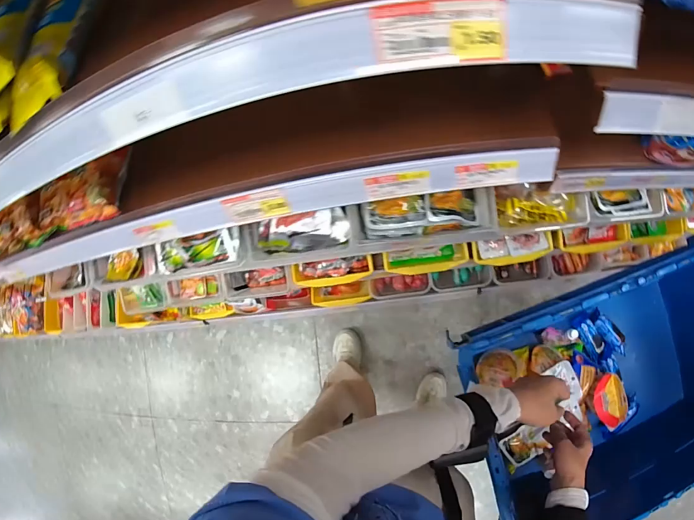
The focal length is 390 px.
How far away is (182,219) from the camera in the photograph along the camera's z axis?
41.3cm

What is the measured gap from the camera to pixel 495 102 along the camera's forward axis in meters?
0.367

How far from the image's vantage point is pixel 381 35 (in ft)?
0.584

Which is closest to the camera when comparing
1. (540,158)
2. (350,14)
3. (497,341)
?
(350,14)

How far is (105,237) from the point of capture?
1.443 feet

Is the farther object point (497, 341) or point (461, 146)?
point (497, 341)

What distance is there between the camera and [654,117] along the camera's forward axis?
23.8 cm

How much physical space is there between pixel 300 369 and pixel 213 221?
98.2cm

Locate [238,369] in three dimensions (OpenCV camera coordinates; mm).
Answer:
(-408, 398, 1349)

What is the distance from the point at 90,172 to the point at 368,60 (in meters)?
0.368

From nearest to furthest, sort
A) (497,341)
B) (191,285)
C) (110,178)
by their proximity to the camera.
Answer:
(110,178)
(497,341)
(191,285)

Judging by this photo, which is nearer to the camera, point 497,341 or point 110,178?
point 110,178

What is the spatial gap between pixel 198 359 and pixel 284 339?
0.369 m

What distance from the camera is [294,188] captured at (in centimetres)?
38.6

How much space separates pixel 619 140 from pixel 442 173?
0.246m

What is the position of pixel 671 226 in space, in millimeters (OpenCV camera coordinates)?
(735, -89, 646)

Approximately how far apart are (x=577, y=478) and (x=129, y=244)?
0.669 metres

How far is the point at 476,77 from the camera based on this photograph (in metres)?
0.361

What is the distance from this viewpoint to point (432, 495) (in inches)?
16.45

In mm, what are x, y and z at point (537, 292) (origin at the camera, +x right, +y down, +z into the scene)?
(632, 104, 1173)

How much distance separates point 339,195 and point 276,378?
1.070m

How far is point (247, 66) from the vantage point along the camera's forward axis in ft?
0.630
